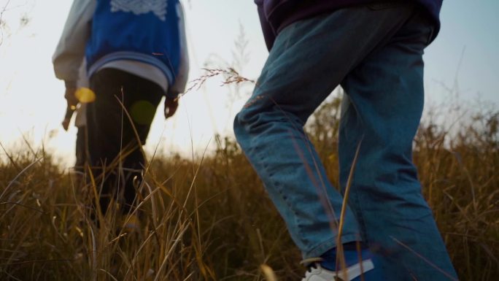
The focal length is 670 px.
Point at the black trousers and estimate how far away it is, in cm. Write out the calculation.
Location: (119, 131)
Opposite edges: (104, 212), (125, 71)
Span in pixels = √((125 - 104)² + (212 - 71)²) = 143 px
Actual span ≈ 80.0 cm
Depth = focal length × actual span / span in pixels = 670 × 80.0 / 143 = 374.8 cm
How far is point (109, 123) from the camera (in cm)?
380.1
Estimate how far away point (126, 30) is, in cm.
377.9
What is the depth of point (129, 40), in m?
3.757
